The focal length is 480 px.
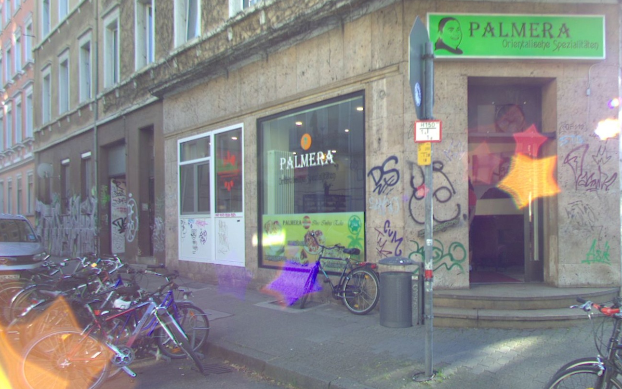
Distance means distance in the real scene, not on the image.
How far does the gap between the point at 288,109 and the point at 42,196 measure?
684 inches

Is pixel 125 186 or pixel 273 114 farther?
pixel 125 186

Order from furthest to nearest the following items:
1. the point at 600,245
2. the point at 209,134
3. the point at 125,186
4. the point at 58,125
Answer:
the point at 58,125 → the point at 125,186 → the point at 209,134 → the point at 600,245

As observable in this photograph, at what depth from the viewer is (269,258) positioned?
29.7ft

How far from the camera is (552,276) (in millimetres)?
6573

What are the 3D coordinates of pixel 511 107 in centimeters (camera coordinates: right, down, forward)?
(334, -141, 778)

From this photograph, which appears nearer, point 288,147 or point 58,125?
point 288,147

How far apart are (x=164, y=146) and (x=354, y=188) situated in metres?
5.22

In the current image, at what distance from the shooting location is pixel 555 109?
6.57m

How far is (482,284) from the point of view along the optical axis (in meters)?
6.81

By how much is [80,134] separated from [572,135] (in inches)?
636

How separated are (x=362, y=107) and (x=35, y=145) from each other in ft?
63.9

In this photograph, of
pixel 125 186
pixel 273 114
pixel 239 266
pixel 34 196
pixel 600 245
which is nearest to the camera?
pixel 600 245

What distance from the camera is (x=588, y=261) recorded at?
6.36m

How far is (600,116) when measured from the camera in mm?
6486

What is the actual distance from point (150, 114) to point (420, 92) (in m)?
10.4

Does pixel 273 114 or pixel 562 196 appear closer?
pixel 562 196

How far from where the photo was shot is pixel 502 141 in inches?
276

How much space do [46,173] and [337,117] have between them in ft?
50.0

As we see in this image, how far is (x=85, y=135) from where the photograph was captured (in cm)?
1731

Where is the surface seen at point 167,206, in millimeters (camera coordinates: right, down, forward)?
(-3491, 284, 12144)

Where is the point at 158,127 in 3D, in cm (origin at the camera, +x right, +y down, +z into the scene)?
(-389, -166, 1287)

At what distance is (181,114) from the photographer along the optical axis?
11.6 meters
